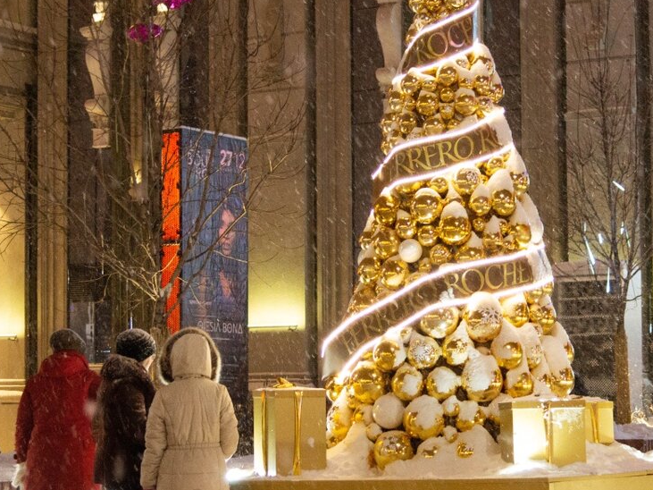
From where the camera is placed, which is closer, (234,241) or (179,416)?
(179,416)

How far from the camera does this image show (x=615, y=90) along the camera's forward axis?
69.9ft

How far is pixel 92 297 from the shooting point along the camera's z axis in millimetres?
25518

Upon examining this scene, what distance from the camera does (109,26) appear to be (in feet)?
75.0

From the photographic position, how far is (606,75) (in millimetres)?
21186

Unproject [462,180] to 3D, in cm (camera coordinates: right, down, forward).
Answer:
(83, -40, 958)

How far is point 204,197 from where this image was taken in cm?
1797

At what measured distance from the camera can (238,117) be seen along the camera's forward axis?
2408 cm

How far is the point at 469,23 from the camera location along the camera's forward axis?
10.0 metres

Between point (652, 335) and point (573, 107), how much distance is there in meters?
3.34

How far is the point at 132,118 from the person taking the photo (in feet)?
76.0

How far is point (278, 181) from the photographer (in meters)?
23.6

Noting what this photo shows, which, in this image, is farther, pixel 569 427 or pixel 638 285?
pixel 638 285

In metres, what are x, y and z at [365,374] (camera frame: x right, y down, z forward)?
(0.24, 0.77, 9.40)

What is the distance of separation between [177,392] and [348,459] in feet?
4.04

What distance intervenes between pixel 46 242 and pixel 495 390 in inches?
689

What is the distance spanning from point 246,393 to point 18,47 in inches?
351

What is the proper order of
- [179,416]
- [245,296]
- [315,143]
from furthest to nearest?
[315,143]
[245,296]
[179,416]

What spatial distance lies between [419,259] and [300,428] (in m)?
1.31

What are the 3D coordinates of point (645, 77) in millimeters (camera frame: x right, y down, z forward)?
(4410, -2316, 21734)

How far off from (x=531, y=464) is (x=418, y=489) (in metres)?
0.68

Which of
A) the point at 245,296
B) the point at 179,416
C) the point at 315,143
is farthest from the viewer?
the point at 315,143
